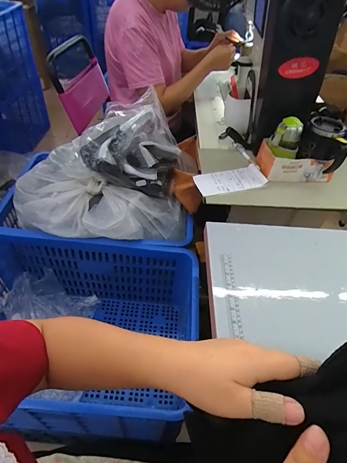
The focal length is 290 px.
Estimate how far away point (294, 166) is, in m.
0.749
